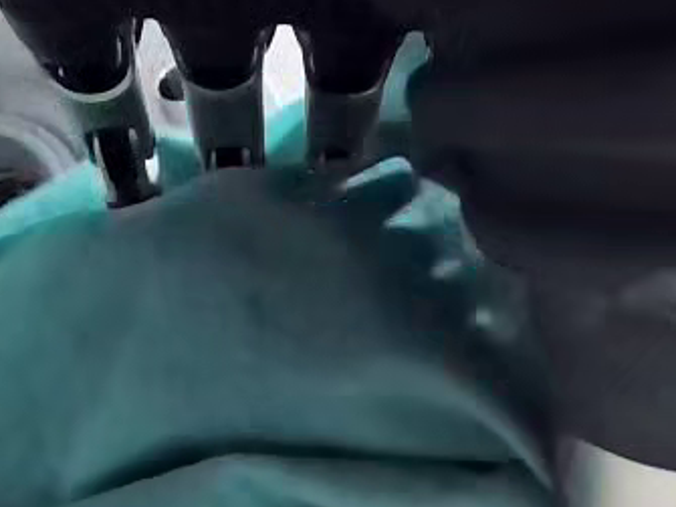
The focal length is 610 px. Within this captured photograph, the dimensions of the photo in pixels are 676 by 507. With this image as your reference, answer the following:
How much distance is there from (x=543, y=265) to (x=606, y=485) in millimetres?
32

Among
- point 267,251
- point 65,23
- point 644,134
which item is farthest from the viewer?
point 267,251

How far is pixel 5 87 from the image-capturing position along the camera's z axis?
23.39 inches

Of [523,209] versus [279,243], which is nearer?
[523,209]

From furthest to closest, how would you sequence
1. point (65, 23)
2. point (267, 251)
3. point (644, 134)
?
point (267, 251), point (65, 23), point (644, 134)

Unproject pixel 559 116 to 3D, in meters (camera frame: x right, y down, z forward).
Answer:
(0.021, -0.013, 0.060)

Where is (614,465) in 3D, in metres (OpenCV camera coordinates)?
(0.035, 0.027, 0.073)

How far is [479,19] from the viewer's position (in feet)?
0.208

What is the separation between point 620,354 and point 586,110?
0.027 meters

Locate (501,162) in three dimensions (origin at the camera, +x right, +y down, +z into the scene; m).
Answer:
(0.018, -0.010, 0.066)

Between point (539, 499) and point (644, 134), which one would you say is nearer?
point (644, 134)

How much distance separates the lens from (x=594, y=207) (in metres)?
0.062

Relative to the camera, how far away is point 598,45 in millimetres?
57

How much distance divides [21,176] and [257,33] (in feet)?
1.886

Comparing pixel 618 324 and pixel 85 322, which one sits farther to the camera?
pixel 85 322

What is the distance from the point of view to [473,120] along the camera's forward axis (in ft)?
0.216

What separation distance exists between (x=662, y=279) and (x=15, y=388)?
4.91 inches

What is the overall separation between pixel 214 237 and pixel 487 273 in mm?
54

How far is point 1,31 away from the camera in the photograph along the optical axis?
0.625m

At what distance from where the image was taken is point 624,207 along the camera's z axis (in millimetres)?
61

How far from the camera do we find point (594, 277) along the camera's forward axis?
63mm

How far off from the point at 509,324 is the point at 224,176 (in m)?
0.067

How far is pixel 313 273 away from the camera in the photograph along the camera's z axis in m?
0.114
